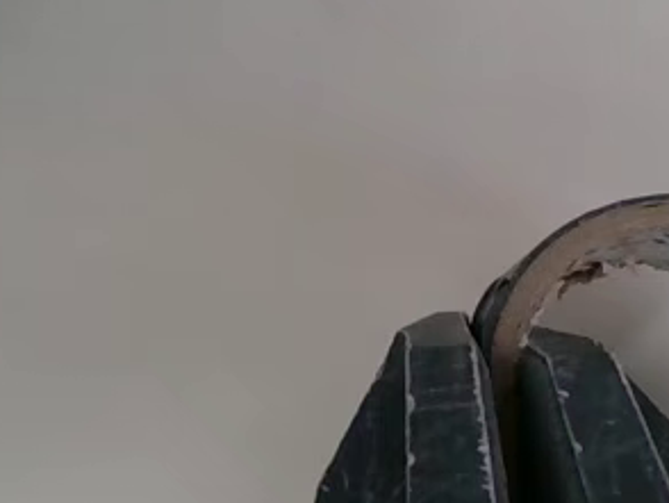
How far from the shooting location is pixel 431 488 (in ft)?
0.214

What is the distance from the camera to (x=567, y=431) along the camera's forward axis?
0.230ft

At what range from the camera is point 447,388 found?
77mm

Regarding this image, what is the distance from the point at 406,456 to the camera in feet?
0.228

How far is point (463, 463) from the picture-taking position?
0.220ft

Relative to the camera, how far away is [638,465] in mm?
66

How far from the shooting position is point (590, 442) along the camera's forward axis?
0.225 feet
